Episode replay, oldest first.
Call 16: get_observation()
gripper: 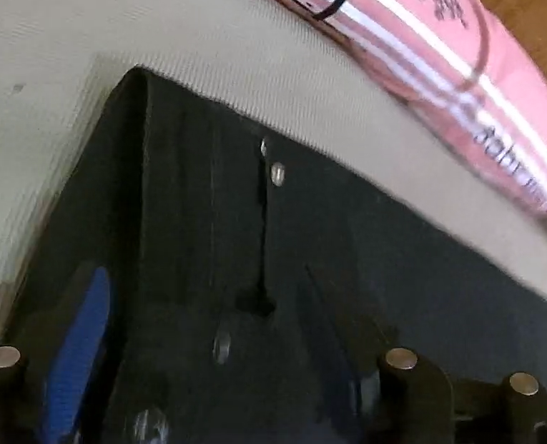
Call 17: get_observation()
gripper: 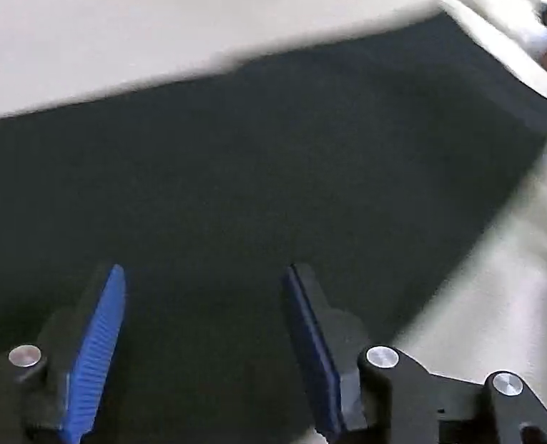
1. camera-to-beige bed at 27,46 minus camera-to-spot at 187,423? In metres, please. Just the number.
0.081
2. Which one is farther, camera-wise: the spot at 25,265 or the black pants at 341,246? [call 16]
black pants at 341,246
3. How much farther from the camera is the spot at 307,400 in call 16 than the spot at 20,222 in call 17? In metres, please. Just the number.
0.047
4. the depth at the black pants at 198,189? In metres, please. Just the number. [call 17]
0.211
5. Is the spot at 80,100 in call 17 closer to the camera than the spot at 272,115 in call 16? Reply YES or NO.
YES
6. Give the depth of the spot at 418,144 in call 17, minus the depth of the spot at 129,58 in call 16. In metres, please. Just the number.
0.063
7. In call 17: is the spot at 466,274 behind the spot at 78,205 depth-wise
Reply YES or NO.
YES
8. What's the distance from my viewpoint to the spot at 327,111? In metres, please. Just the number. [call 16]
0.301
